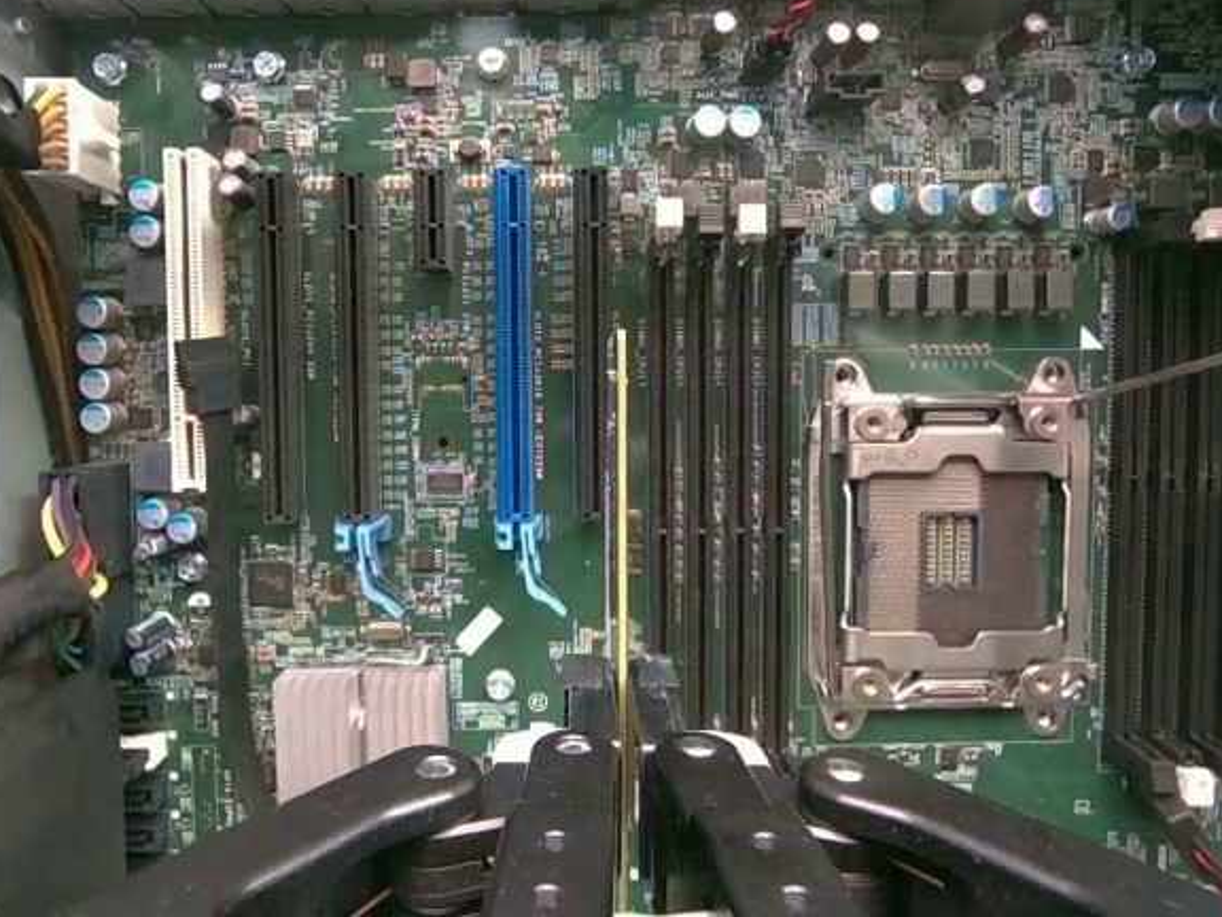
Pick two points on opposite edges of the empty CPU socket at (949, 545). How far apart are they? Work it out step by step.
Real size ≈ 8.4 cm
Opposite edges: (949, 393), (949, 707)
Apparent size = 707 - 393 = 314 px
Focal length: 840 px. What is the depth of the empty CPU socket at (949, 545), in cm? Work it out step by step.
Depth = focal length × real size / apparent size = 840 × 8.4 / 314 = 22.5 cm
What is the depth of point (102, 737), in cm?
19.6
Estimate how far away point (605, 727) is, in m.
0.122
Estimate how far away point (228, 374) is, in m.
0.205
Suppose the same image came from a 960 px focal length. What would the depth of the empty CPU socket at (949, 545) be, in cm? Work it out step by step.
Depth = focal length × real size / apparent size = 960 × 8.4 / 314 = 25.7 cm
